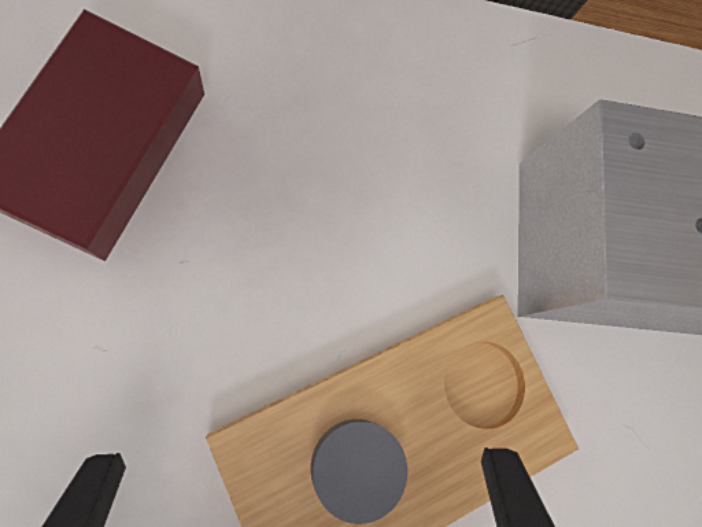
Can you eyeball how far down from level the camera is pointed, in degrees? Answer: Approx. 75 deg.
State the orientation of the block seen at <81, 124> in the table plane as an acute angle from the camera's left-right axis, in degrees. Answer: Approx. 66 deg.
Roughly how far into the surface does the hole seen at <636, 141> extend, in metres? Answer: Approx. 0.003 m.
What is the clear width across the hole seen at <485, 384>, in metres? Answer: Approx. 0.033 m.
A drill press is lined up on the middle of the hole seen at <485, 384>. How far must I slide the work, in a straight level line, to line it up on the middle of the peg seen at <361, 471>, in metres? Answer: Approx. 0.058 m.
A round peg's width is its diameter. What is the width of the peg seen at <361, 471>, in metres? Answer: Approx. 0.033 m.
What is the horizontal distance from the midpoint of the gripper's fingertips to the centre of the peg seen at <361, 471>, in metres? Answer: Approx. 0.027 m.
